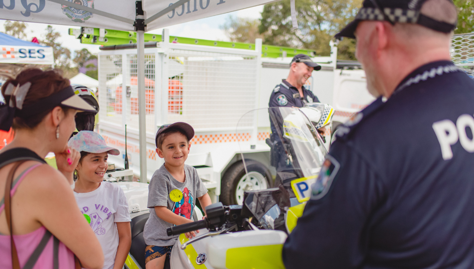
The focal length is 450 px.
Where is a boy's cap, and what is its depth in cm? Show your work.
Pixel: (91, 143)
Edges: (70, 138), (119, 150)
Size in the image = sqrt((119 - 70)^2 + (150 - 138)^2) = 50 px
Actual size: about 21.7 cm
Depth = focal length * actual size / size in the image = 450 * 21.7 / 50 = 195.3 cm
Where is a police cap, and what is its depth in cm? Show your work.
Pixel: (305, 61)
Edges: (293, 57), (320, 67)
Size in the image = sqrt((320 - 293)^2 + (67 - 57)^2) = 29 px
Actual size: about 21.7 cm
Depth = focal length * actual size / size in the image = 450 * 21.7 / 29 = 336.7 cm
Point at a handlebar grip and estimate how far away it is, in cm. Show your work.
Pixel: (187, 228)
Edges: (166, 232), (206, 223)
Size in the image = sqrt((206 - 166)^2 + (232 - 223)^2) = 41 px
Actual size: about 13.4 cm
Depth = focal length * actual size / size in the image = 450 * 13.4 / 41 = 147.1 cm
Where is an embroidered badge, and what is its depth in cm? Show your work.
Pixel: (324, 178)
Edges: (315, 199), (334, 158)
Size in the image = sqrt((334 - 315)^2 + (199 - 158)^2) = 45 px
Actual size: about 11.2 cm
Depth = focal length * actual size / size in the image = 450 * 11.2 / 45 = 112.0 cm
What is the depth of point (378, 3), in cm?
113.6
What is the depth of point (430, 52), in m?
1.123
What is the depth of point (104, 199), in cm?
184.6
